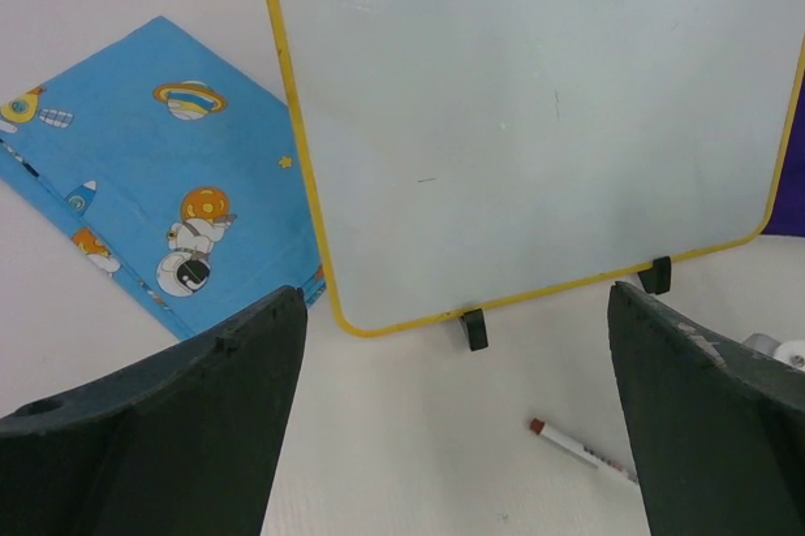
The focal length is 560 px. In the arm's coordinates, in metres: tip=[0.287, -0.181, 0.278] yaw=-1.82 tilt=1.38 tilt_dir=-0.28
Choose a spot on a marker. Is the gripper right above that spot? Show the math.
Marker: at (608, 466)
Going straight down, the gripper lands at: (409, 438)
Error right in the image ≈ 0.138 m
Error up in the image ≈ -0.019 m
Image right, in the arm's axes = (cos(yaw), sin(yaw)) = (cos(-1.82), sin(-1.82)) = (-0.247, -0.969)
Image up, in the arm's axes = (-sin(yaw), cos(yaw)) = (0.969, -0.247)
Move = error right * image right + error up * image up = 0.138 * (-0.247, -0.969) + (-0.019) * (0.969, -0.247) = (-0.052, -0.129) m
Goal = tip + move = (0.287, -0.181) + (-0.052, -0.129) = (0.235, -0.310) m
Length of the move = sqrt((-0.052)^2 + (-0.129)^2) = 0.139 m
Lined up (within 0.02 m)? 0.139 >= 0.02, so no
